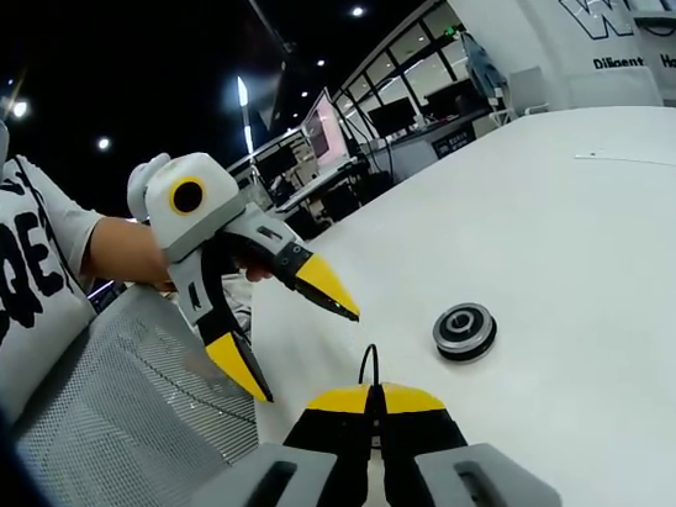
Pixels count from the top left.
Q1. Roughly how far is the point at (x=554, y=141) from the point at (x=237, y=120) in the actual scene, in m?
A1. 4.530 m

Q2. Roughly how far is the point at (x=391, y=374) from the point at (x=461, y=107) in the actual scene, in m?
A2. 2.631 m

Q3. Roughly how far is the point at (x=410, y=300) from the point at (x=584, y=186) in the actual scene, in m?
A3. 0.268 m

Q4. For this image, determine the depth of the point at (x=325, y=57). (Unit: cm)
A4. 341.5 cm

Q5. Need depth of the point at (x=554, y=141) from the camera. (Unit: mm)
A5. 378 mm

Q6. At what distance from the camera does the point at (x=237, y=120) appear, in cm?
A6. 379.2 cm

